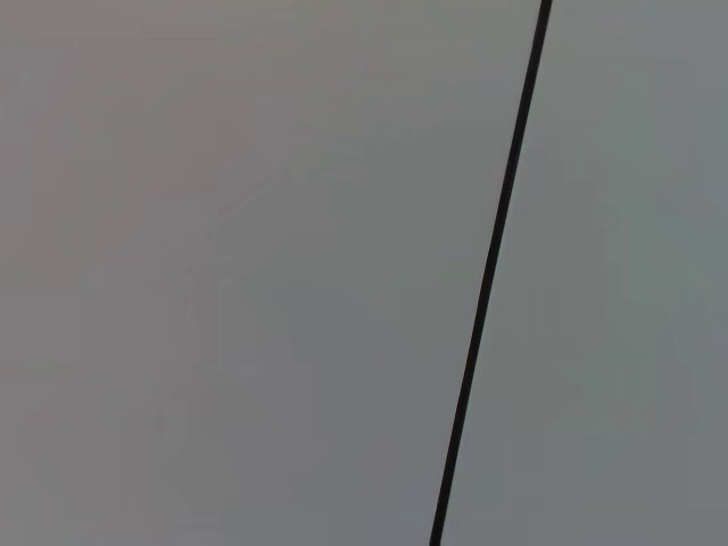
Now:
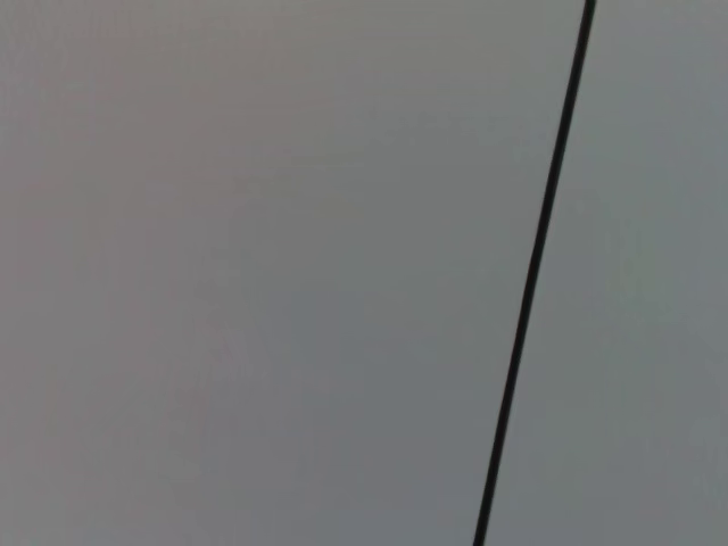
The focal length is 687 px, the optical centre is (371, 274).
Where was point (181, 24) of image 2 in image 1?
[141, 22]
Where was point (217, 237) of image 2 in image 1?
[178, 235]
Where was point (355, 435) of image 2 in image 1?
[316, 433]
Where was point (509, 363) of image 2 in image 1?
[468, 361]
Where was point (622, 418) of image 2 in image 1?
[579, 414]
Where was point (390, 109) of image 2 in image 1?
[351, 109]
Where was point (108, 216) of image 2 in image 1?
[68, 214]
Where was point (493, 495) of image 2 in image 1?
[453, 492]
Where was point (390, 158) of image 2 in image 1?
[351, 158]
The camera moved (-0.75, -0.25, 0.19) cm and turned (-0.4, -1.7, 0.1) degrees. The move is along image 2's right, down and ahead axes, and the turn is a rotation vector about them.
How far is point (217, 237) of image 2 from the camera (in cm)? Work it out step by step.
Same point in image 1: (178, 235)
Lens distortion: small
Without the rotation = (178, 235) rotated by (0.4, 1.7, -0.1) degrees = (200, 231)
Disparity in x = 200 - 217 = -17 px
Pixels from centre = 200 - 371 = -171 px
Depth = (focal length * move right - pixels from centre * move ahead) / disparity = (687 * (-0.75) - (-171) * 0.19) / (-17) = (-515.25 - (-32.49)) / (-17) = -482.76 / (-17) = 28.4 cm
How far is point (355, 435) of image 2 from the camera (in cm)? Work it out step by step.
Same point in image 1: (316, 433)
Lens distortion: small
Without the rotation = (316, 433) rotated by (0.4, 1.7, -0.1) degrees = (337, 428)
Disparity in x = 337 - 355 = -18 px
Pixels from centre = 337 - 371 = -34 px
Depth = (focal length * move right - pixels from centre * move ahead) / disparity = (687 * (-0.75) - (-34) * 0.19) / (-18) = (-515.25 - (-6.46)) / (-18) = -508.79 / (-18) = 28.3 cm
